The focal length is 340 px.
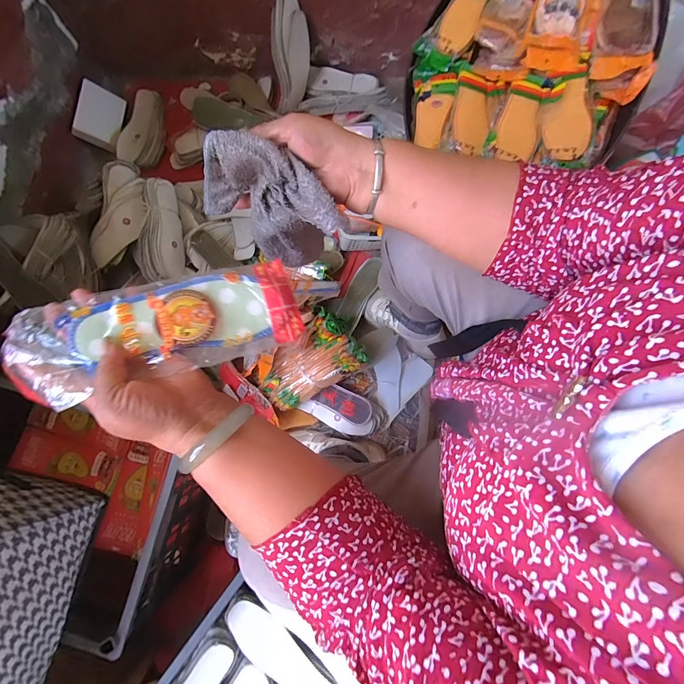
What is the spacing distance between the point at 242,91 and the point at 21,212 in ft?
2.161

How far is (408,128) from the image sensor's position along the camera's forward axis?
61.4cm

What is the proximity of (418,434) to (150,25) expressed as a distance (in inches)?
49.68

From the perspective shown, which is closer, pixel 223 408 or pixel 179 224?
pixel 223 408

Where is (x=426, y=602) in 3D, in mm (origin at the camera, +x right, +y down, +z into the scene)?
(55, 170, 224)

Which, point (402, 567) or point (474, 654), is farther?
point (402, 567)

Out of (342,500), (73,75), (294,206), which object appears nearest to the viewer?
(342,500)

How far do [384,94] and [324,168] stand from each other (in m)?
0.748

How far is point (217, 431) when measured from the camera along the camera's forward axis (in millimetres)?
268

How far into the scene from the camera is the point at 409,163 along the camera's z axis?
0.973 ft

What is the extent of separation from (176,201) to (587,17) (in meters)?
0.857

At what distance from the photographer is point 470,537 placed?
0.782 feet

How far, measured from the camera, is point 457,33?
58.0 centimetres

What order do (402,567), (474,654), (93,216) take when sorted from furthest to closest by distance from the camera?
(93,216), (402,567), (474,654)

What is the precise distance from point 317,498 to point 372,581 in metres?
0.070

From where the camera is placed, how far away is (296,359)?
2.345ft

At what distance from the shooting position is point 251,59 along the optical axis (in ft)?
3.084

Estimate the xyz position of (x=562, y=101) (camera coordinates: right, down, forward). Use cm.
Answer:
(34.8, -38.0, 53.4)

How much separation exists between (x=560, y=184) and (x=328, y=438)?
24.19 inches

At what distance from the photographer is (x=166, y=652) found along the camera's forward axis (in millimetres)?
713

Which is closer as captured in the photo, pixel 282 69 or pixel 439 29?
pixel 439 29

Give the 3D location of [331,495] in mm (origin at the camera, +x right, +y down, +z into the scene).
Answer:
(-9, 129, 284)

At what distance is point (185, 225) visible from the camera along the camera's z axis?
2.709 feet
